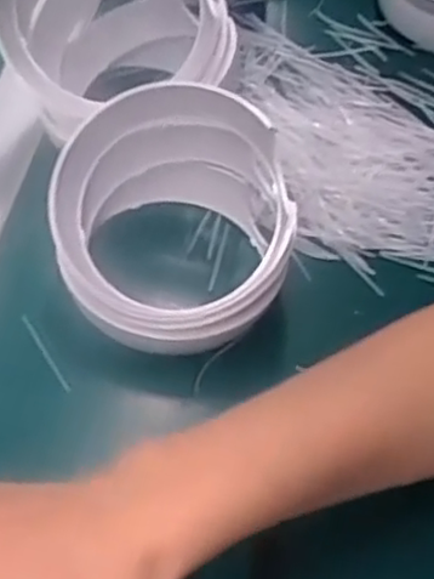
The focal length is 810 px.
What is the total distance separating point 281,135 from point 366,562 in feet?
0.846

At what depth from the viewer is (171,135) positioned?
43.2 centimetres

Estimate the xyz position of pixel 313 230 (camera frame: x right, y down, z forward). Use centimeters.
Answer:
(5.5, -3.4, 46.6)

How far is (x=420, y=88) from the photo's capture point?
1.800 ft

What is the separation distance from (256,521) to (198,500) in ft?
0.084

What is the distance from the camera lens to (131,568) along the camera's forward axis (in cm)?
24.8

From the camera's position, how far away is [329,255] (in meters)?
0.460

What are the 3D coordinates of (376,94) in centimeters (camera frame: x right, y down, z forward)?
(10.6, -13.0, 53.9)

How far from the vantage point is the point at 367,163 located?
0.495 meters

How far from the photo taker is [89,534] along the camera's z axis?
0.247 metres

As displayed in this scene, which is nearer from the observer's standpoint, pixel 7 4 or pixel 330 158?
pixel 7 4

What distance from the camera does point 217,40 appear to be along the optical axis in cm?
43.9

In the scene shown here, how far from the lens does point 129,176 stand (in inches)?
17.44

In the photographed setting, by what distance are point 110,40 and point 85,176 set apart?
0.448ft

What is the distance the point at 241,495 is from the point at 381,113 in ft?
1.071

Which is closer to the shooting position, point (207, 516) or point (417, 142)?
point (207, 516)

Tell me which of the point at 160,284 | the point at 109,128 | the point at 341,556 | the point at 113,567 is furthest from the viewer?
the point at 160,284

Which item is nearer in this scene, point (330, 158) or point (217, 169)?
point (217, 169)

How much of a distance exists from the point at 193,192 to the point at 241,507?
230 millimetres

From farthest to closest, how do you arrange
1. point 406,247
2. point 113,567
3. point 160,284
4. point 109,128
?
point 160,284 > point 406,247 > point 109,128 > point 113,567

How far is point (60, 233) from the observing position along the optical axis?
1.286 ft

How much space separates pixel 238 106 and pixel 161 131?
4.9 cm

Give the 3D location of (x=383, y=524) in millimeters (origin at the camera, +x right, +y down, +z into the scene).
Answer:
(75, 106, 367)
